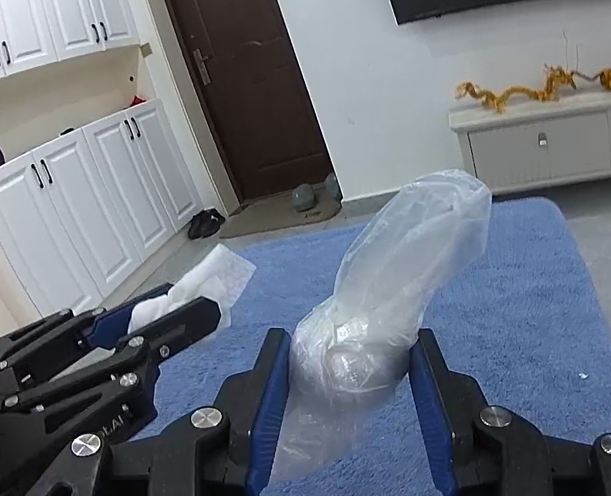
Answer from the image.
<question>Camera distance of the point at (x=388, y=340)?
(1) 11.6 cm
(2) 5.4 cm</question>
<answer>1</answer>
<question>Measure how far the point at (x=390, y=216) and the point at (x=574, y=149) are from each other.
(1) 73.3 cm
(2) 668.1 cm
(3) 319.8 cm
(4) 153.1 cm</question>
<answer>4</answer>
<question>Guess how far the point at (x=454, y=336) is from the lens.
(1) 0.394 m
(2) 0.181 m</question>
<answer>1</answer>
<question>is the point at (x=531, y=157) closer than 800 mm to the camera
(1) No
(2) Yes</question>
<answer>1</answer>
